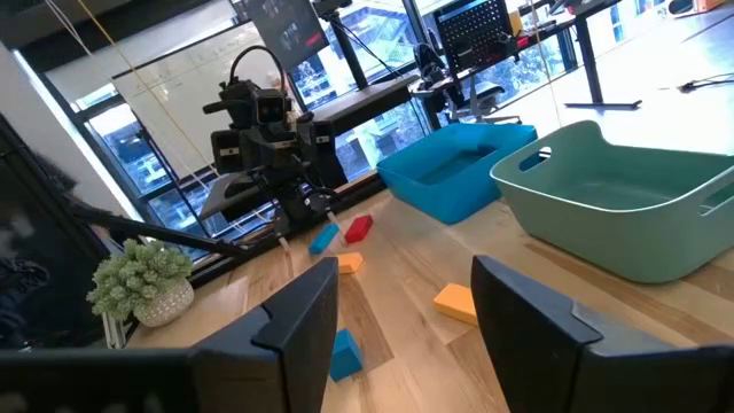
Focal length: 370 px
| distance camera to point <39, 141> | 2707 mm |
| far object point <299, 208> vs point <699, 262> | point <299, 208> |
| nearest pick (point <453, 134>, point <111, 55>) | point <453, 134> |
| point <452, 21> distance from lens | 2194 mm |
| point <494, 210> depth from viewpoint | 511 mm |
